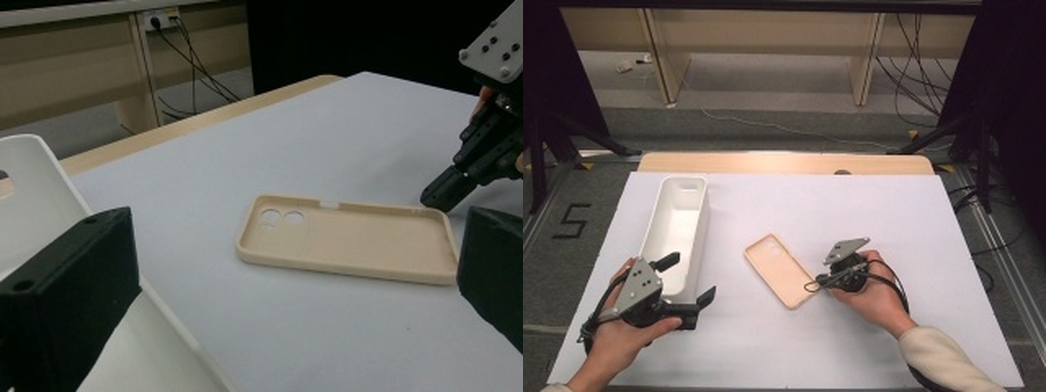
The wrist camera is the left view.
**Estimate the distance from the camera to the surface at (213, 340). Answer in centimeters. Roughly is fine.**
It's 22cm away.

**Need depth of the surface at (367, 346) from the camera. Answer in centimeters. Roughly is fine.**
About 21cm.

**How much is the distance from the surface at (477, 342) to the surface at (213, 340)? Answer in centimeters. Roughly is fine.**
Roughly 16cm in a straight line.

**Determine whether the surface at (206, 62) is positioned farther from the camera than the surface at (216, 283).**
yep

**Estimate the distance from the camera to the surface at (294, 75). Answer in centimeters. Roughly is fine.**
Roughly 153cm from the viewpoint.

